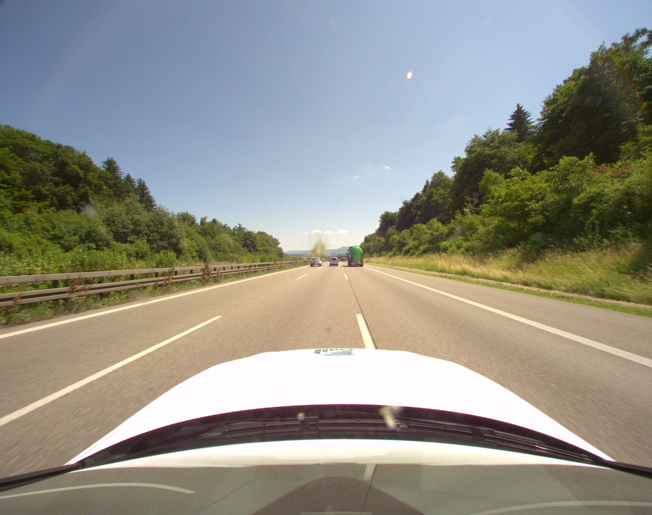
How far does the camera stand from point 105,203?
50725 millimetres

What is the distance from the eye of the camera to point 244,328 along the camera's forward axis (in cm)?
529

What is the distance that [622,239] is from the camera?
11.4 meters

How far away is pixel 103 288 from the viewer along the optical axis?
8.42 metres

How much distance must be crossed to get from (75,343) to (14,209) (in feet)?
188

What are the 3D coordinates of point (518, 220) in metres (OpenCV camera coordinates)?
(16.86, -3.13, 21.85)

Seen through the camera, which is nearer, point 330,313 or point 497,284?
point 330,313

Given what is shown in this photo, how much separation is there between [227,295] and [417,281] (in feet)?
35.4

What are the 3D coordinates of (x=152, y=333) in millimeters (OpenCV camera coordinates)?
(-3616, 1554, 4947)

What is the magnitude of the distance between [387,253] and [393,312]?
65.9 m

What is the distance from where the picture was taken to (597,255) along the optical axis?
37.4 ft

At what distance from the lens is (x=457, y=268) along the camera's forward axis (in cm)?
2095

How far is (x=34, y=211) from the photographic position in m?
35.0

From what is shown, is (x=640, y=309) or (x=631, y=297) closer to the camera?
(x=640, y=309)

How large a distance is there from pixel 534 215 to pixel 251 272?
2392cm

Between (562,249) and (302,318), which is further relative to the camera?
(562,249)

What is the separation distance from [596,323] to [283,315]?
23.4 ft

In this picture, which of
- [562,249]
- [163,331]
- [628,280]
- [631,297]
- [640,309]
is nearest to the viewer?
[163,331]

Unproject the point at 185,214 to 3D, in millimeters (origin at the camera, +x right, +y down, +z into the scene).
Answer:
(-45884, -12879, 76989)

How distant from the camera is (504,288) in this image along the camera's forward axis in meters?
11.2

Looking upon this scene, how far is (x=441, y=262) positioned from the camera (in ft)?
80.9

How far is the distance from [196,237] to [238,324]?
67.8 meters

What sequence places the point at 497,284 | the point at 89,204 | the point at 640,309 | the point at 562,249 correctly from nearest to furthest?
1. the point at 640,309
2. the point at 497,284
3. the point at 562,249
4. the point at 89,204
